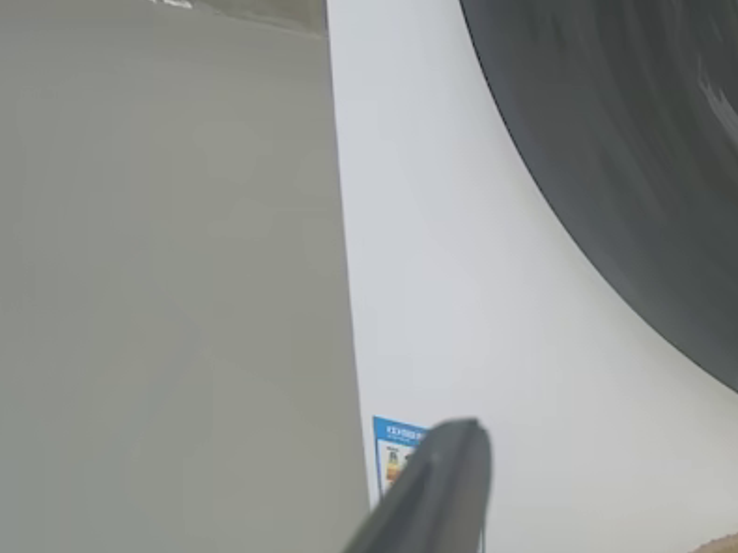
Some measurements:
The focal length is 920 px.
I'm checking: the washing machine door at (x=617, y=92) further than 200 millimetres from the camera? Write 1 for yes and 0 for no. -> 1
Measure the straight-line distance from the washing machine door at (x=617, y=92) to the point at (x=550, y=544). Give it in mm. Leave out the unit. -> 306
Is the point at (x=595, y=350) further back in the scene than the point at (x=550, y=544)? Write 1 for yes and 0 for no. -> 0
Depth to the point at (x=258, y=344), please. Give it in mm. Leave out the unit. -> 813
Please report the distance between the lens and the point at (x=331, y=318). Give it in mm. Leave out the unit. -> 832
How far off is the point at (x=45, y=428) from whoever took this picture? Give it in mm. Leave out the unit. -> 752
camera to the point at (x=596, y=137) distance pls
Give it in mm. Leave out the unit. -> 353
